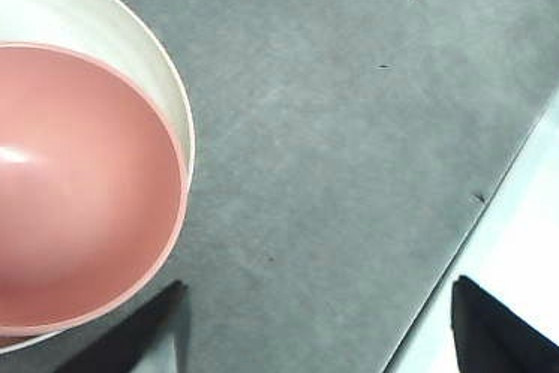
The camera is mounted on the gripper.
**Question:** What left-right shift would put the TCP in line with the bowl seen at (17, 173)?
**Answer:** 138 millimetres to the left.

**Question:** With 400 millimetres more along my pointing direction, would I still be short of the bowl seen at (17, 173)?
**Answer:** No.

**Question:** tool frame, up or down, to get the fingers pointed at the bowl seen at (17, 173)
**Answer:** Down.

